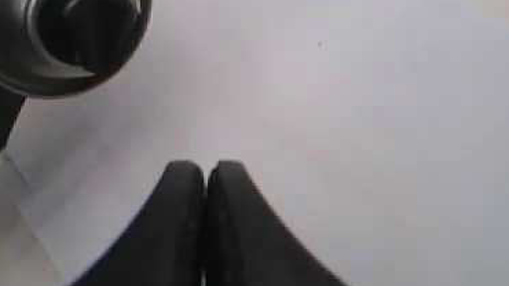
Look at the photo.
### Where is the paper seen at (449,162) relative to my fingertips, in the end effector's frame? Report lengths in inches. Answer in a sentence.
Go 4 inches to the right, 3 inches down and 6 inches forward.

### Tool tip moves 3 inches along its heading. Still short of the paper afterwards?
Yes.

